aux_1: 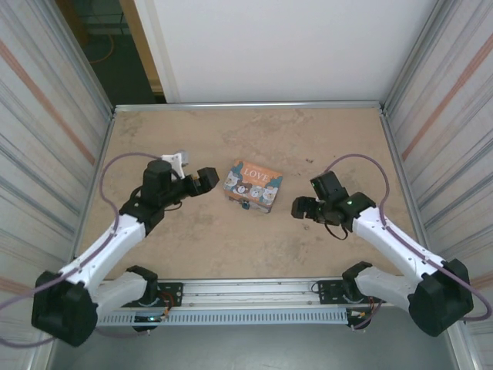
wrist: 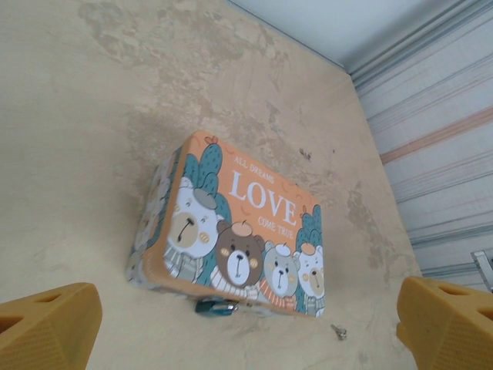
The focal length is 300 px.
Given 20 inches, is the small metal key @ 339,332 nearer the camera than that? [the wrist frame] Yep.
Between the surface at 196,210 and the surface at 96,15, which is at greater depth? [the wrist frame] The surface at 96,15.
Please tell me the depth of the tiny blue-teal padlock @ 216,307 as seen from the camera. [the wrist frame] 10.2 inches.
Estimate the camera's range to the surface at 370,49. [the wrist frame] 32.2 inches.
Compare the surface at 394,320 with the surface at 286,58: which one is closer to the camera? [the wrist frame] The surface at 394,320.
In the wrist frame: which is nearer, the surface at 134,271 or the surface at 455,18 The surface at 134,271.
